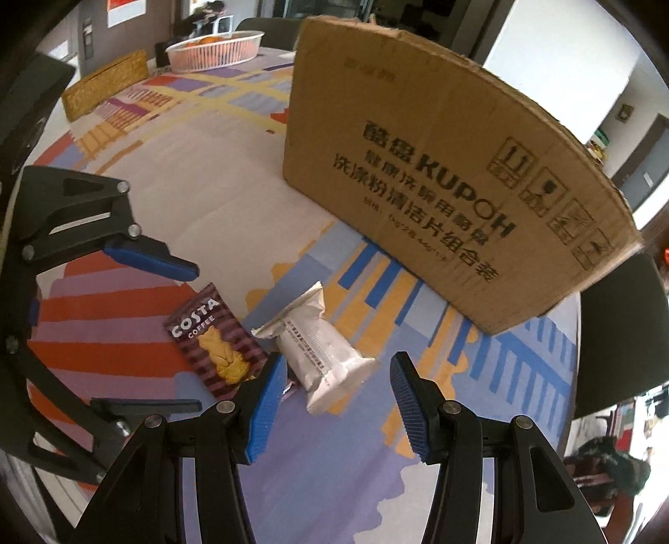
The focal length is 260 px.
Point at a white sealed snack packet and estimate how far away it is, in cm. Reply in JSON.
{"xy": [322, 351], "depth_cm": 13.7}
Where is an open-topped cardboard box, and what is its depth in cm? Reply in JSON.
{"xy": [439, 176], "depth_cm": 12.7}
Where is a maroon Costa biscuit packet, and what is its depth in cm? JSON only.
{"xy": [218, 339], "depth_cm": 14.5}
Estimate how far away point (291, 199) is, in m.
0.217
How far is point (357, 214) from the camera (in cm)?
19.2
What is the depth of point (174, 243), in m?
0.177
